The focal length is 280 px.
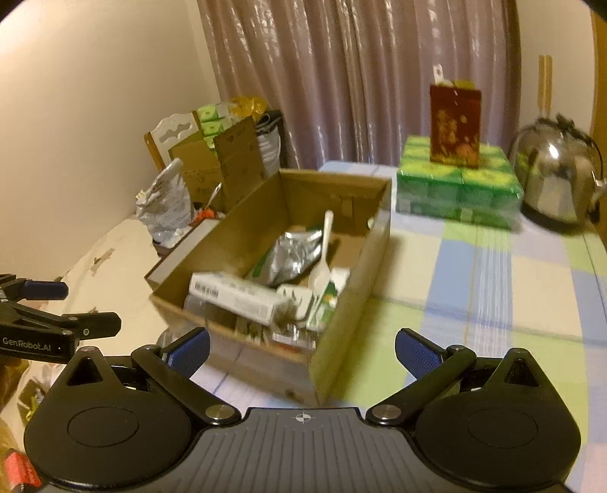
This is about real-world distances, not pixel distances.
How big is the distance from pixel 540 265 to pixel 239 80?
6.078 feet

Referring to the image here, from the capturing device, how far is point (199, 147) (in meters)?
1.083

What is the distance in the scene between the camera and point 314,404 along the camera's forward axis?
29.4 centimetres

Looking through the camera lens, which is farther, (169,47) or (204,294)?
(169,47)

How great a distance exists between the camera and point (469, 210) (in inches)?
19.13

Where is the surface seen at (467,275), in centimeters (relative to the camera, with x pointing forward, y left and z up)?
(41.8, -27.9, -1.9)

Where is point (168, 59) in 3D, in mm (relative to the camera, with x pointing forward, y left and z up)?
(1297, 819, 1274)

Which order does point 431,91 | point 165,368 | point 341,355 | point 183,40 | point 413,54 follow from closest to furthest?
point 165,368, point 341,355, point 431,91, point 413,54, point 183,40

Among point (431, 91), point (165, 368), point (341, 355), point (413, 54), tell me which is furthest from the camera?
point (413, 54)

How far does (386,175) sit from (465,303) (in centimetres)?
42.1

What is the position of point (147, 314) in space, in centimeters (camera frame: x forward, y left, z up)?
(85.0, 51.4, -16.9)

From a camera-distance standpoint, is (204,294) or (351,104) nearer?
(204,294)

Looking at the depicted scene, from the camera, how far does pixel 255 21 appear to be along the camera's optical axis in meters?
1.215

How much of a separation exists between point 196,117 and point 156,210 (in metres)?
0.646

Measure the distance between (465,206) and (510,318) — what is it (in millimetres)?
245

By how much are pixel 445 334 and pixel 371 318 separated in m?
0.112

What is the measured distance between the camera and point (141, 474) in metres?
0.034

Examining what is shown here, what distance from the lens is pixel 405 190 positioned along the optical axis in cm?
52.4

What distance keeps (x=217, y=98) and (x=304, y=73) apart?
66.4 cm

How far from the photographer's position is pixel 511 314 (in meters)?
0.343

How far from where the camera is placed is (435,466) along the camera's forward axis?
39mm

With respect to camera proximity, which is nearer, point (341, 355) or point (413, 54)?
point (341, 355)

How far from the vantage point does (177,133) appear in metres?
1.283
